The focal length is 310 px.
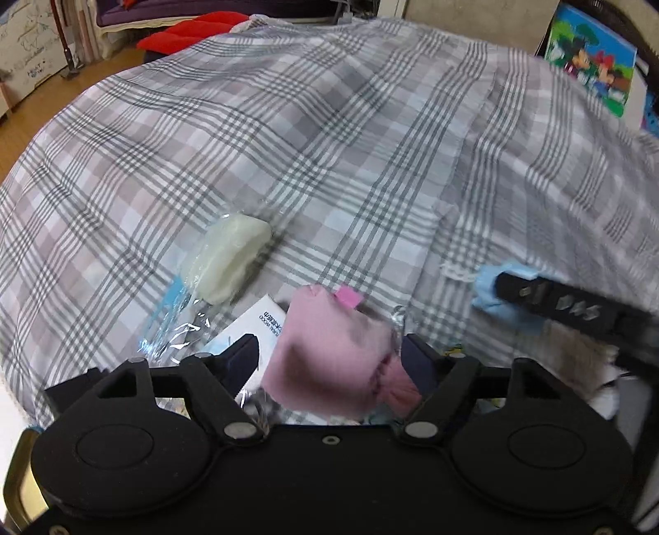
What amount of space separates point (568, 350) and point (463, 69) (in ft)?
1.62

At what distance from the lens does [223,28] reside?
2.295 ft

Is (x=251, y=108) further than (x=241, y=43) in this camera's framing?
No

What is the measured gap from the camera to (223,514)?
37 mm

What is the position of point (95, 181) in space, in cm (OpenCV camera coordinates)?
(-28.1, -10.3, 27.4)

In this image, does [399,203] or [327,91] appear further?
[327,91]

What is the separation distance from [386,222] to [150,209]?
0.24 m

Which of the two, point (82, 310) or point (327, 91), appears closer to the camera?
point (82, 310)

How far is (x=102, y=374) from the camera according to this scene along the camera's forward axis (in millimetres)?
200

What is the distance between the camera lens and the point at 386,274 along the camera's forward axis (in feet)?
0.89

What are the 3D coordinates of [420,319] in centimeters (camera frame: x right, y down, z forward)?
(7.5, 4.4, 25.2)

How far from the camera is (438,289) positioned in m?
0.27

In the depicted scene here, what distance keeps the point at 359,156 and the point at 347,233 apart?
0.367 feet

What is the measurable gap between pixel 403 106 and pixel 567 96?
0.33 metres

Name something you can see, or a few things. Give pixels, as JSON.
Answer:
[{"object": "clear wrapper", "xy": [228, 257]}]

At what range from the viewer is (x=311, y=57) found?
1.209 ft

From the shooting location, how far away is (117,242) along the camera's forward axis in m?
0.26

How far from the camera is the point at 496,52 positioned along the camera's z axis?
1.494 feet
